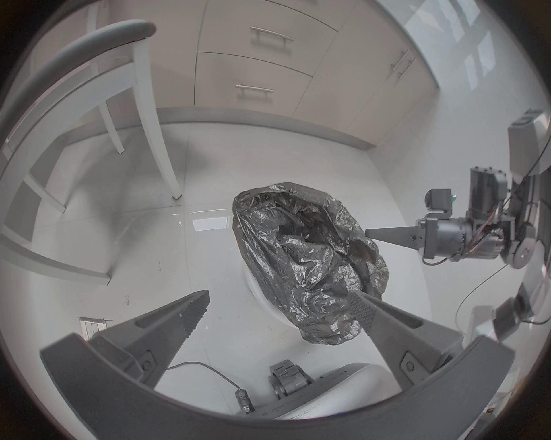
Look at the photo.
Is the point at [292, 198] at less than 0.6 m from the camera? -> yes
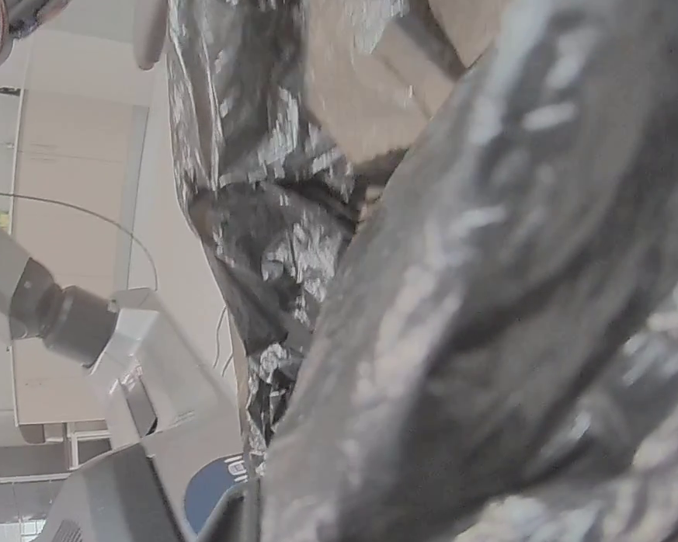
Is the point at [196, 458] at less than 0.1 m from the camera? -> no
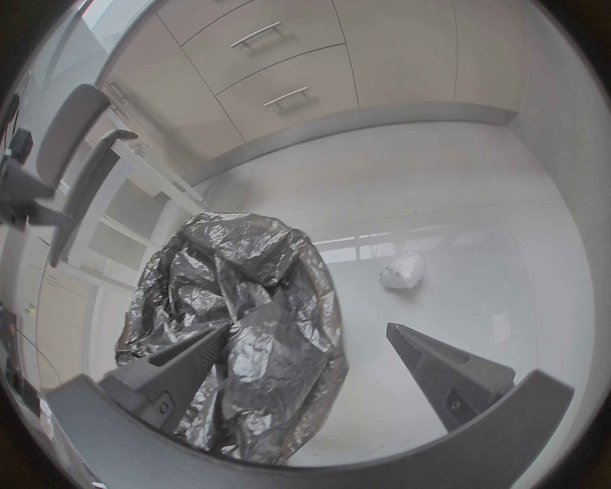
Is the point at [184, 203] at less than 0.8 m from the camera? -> yes
